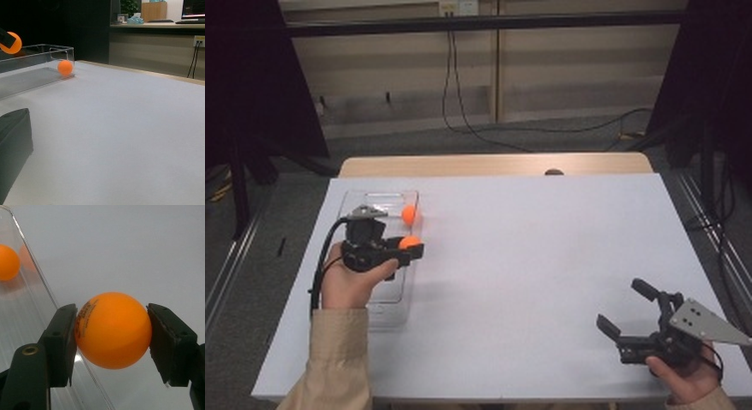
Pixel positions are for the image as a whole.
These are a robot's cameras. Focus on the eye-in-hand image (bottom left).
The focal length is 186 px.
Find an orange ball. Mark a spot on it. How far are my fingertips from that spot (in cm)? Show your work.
Where the fingertips would meet: pixel (109, 320), depth ≈ 11.4 cm
Orange ball: pixel (112, 330), depth ≈ 7.0 cm
Forward = object depth - fingertip depth = 7.0 - 11.4 = -4.4 cm
Right of the fingertips ≈ -0.3 cm
Down from the fingertips ≈ 0.1 cm
Total distance = √(forward² + right² + down²) = √((-4.4)² + (-0.3)² + 0.1²) = 4.4 cm
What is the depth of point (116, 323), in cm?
7.0
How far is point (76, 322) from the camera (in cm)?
8.7
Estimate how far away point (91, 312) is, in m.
0.074
